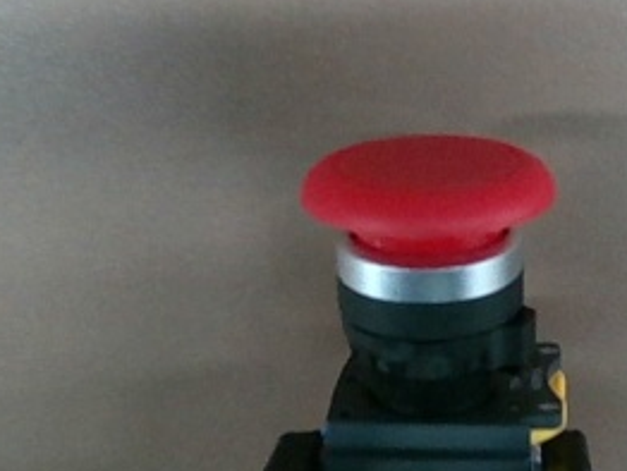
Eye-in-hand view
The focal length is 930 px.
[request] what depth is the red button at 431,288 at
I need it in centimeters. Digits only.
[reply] 13.3
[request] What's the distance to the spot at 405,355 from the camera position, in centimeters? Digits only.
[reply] 13.9
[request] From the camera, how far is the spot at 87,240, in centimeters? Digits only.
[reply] 20.0
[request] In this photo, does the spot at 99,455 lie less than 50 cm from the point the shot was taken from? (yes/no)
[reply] Yes
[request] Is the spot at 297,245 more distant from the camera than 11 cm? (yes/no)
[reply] Yes
